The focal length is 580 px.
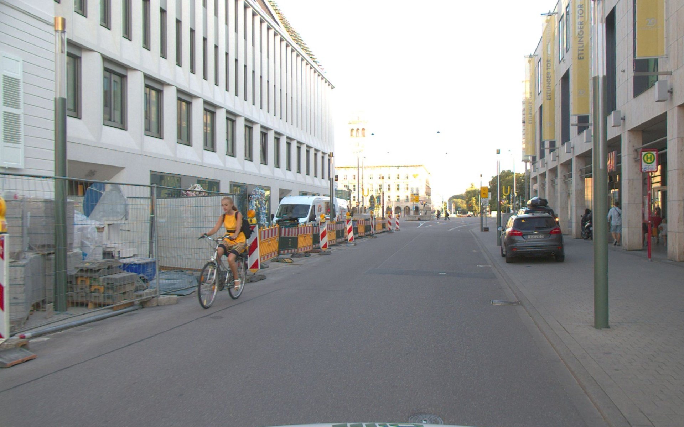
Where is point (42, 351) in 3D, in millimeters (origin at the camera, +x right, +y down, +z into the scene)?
(-3383, 1496, 6380)

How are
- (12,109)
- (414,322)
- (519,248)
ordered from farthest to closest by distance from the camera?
(519,248) → (12,109) → (414,322)

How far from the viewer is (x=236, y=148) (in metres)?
31.3

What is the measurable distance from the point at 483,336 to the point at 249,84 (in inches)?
1101

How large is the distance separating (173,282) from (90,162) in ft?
26.9

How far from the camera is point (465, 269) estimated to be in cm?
1627

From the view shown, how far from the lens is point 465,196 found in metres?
47.1

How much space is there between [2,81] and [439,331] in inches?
502

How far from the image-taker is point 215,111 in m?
28.6

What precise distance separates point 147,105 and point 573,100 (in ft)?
62.0

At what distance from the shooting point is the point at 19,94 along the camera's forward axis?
14778 mm

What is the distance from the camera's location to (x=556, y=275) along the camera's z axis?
13963 mm

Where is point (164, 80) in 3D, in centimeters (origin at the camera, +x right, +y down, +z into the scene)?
(-736, -497, 2317)

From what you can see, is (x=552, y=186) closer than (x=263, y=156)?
No

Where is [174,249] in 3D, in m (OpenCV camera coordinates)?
(-4.51, 0.99, 14.95)

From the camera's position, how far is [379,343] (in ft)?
22.5

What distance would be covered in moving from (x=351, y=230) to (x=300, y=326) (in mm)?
20918

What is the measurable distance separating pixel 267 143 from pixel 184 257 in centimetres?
2223

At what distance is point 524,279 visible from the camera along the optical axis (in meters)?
13.4

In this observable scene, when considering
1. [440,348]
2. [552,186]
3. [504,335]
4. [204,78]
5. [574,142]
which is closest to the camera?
[440,348]

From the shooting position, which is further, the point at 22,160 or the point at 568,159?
the point at 568,159

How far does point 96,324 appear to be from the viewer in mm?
8240

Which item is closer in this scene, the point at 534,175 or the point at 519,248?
the point at 519,248
